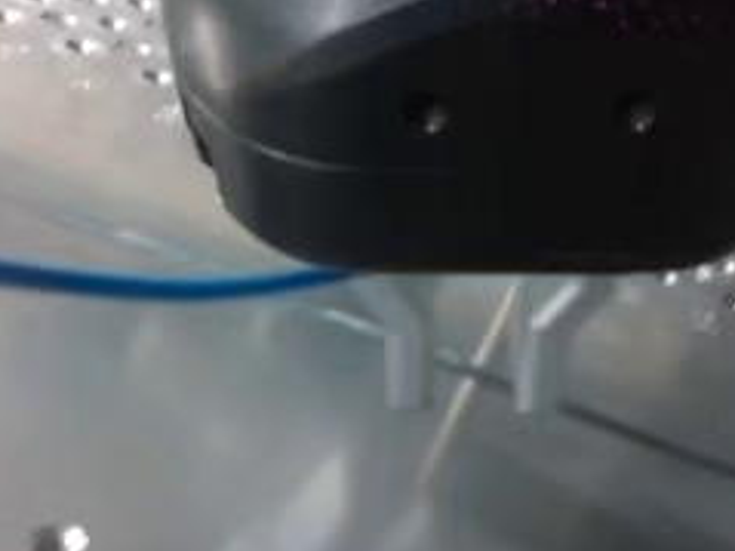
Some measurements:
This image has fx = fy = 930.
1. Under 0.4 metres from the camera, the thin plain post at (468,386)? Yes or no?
Yes.
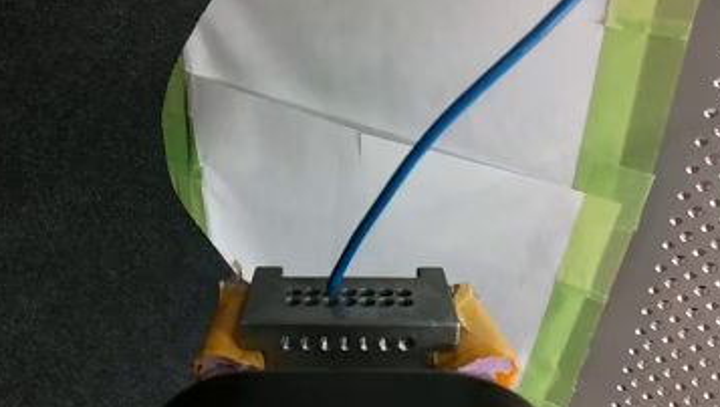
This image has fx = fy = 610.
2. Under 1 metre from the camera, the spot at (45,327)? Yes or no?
Yes.
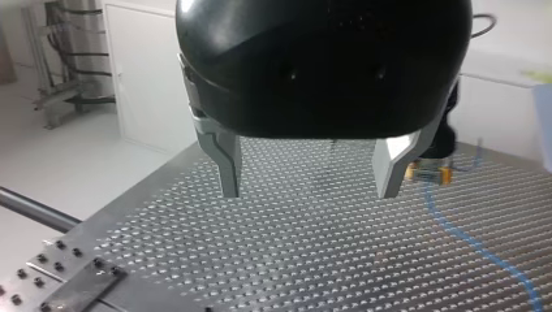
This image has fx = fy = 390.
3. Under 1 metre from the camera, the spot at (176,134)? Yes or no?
No.
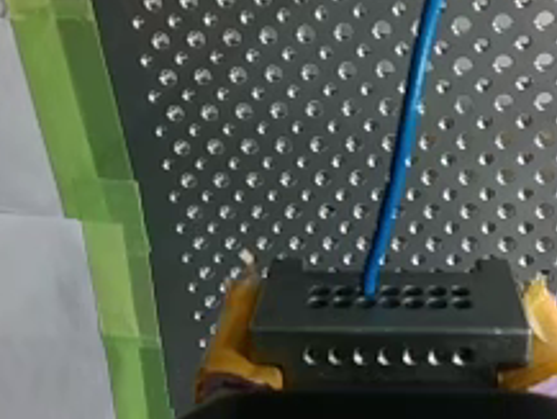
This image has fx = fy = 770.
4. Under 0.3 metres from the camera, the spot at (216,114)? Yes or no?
No.
